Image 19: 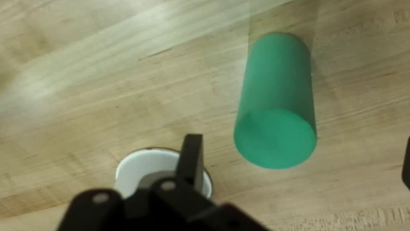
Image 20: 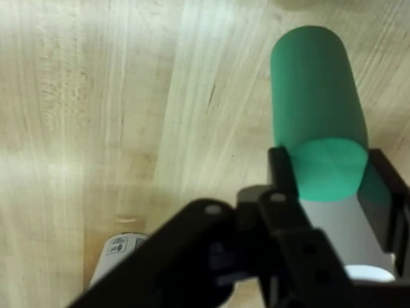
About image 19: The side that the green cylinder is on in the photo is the right.
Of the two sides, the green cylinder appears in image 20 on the right.
